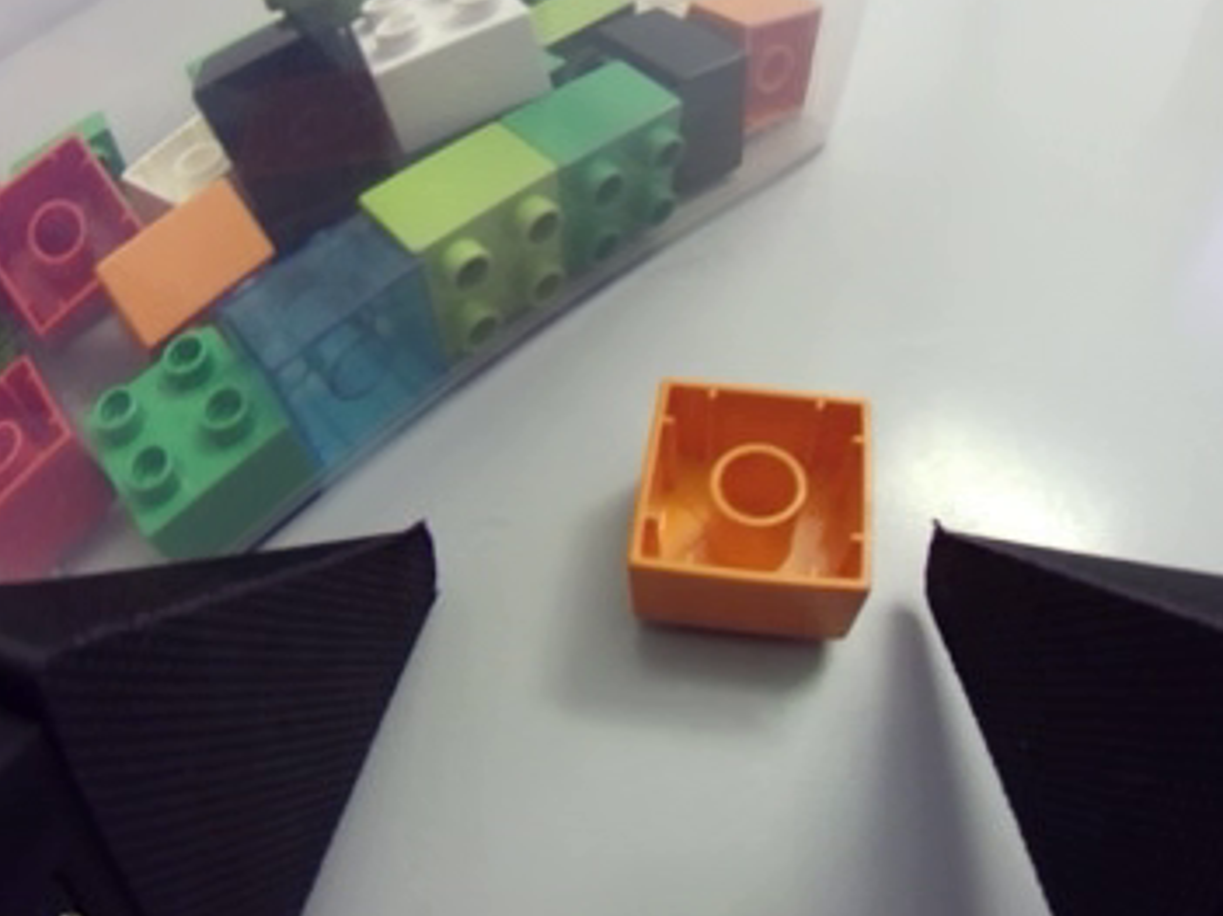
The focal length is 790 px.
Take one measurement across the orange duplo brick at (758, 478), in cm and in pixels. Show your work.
True size: about 3.5 cm
Edge pixels: (741, 632), (768, 393)
Size in the image = sqrt((768 - 741)^2 + (632 - 393)^2) = 241 px
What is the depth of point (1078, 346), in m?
0.152
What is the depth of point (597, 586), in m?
0.119
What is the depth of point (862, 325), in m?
0.156
